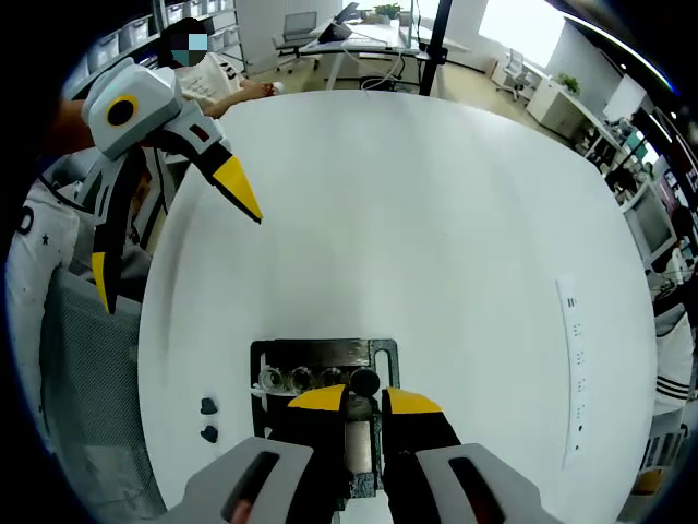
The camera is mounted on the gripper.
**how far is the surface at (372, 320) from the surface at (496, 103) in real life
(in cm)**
The distance is about 333.7cm.

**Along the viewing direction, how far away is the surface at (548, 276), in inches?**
Maybe 9.8in.

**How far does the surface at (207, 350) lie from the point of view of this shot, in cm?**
The surface at (207, 350) sits about 19.6cm away.

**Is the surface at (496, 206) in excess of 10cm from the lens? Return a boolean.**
true

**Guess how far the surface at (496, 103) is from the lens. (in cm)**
I'd say 193.3cm.

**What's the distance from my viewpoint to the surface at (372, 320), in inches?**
About 8.6in.

